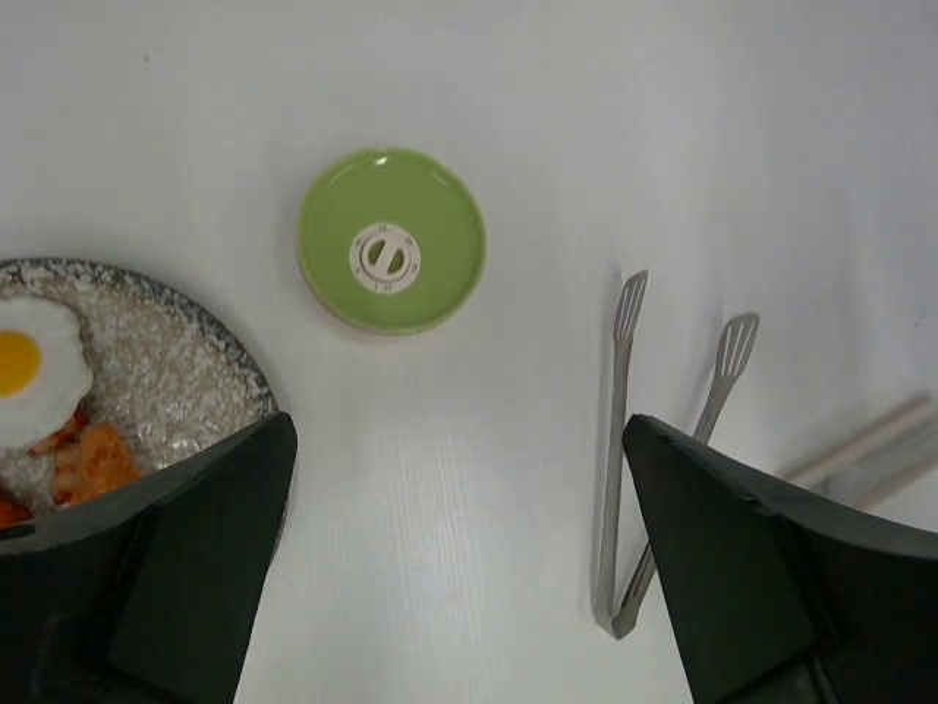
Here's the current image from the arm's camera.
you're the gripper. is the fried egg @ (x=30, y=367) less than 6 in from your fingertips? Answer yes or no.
No
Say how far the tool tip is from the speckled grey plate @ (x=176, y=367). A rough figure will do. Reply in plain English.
It measures 11 in.
